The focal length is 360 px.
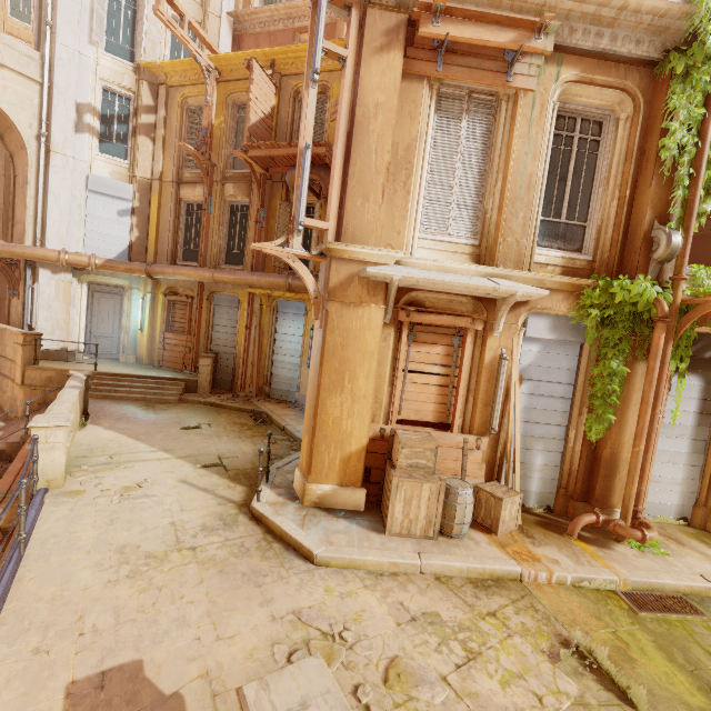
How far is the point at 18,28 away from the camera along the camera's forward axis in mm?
22422

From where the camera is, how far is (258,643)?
12.1ft

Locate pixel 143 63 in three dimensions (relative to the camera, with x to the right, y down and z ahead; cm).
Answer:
(-859, -1184, 1444)

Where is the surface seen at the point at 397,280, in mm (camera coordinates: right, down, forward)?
(665, -1197, 5676)

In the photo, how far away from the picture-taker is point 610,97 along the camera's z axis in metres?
6.47

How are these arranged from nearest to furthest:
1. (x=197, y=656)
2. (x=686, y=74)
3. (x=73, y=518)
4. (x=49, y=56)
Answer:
(x=197, y=656), (x=73, y=518), (x=686, y=74), (x=49, y=56)

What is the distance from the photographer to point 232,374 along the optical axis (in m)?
14.7

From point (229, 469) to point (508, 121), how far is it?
8.70 m

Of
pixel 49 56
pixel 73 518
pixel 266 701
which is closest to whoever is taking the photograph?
pixel 266 701

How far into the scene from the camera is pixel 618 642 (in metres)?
4.27

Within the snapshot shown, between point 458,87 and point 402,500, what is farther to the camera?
point 458,87

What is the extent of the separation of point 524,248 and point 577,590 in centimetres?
546

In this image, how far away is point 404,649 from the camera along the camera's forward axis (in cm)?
383

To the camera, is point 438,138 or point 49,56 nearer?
point 438,138

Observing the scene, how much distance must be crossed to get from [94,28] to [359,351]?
17473 millimetres

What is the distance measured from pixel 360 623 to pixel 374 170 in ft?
21.4

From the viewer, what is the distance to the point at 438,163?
6.55m

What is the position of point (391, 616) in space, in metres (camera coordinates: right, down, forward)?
(0.43, 3.12, 4.26)

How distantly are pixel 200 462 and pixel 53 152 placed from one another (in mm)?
13891

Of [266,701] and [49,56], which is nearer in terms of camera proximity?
[266,701]

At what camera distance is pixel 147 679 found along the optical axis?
3.21m

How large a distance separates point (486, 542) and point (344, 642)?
297 centimetres

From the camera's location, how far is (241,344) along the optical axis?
14.4 metres
